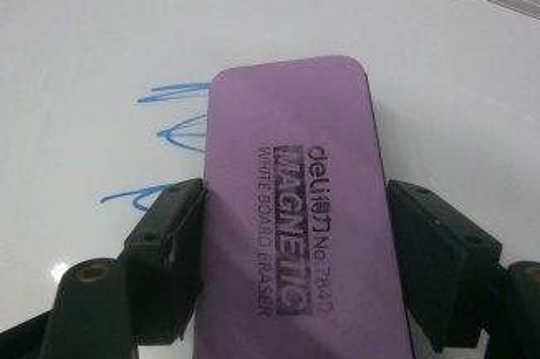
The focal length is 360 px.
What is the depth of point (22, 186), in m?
0.15
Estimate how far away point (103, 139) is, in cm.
15.3
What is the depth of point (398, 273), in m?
0.08
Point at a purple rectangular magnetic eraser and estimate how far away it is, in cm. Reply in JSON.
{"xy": [300, 321], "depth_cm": 7.6}
